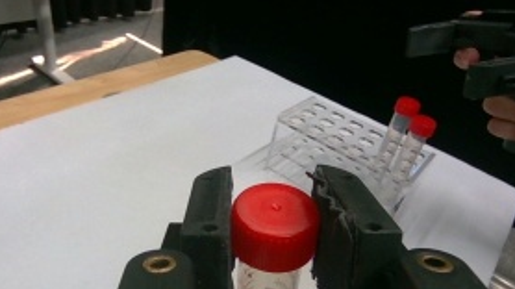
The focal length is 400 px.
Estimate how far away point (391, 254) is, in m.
0.072
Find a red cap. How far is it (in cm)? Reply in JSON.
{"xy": [275, 219], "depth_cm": 8.4}
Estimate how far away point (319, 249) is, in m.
0.091
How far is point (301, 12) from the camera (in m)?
1.221
